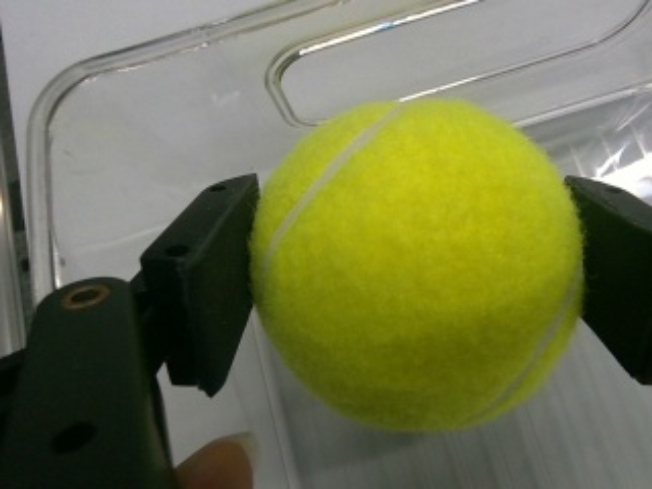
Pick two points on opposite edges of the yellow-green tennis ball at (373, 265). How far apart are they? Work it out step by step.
Actual size ≈ 6.6 cm
Edges: (253, 265), (579, 265)
Size in the image = 579 - 253 = 326 px
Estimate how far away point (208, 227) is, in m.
0.083
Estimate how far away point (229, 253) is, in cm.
8.7
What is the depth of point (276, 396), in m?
0.123
